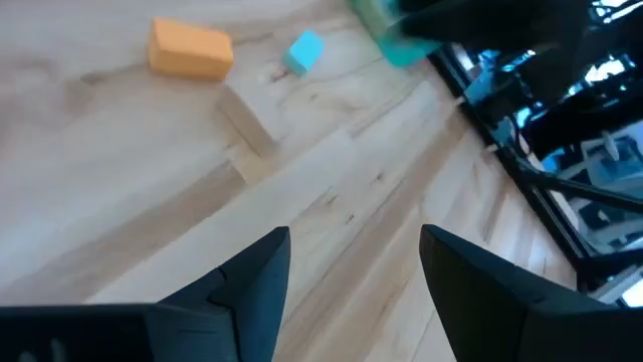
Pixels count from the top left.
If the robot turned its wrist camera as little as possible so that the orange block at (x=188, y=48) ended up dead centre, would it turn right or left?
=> left
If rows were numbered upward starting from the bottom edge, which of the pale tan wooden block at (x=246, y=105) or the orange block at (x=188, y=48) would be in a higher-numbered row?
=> the orange block
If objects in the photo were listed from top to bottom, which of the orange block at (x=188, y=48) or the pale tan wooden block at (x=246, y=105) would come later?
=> the pale tan wooden block
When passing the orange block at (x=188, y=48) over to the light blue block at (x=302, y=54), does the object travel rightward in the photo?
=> yes
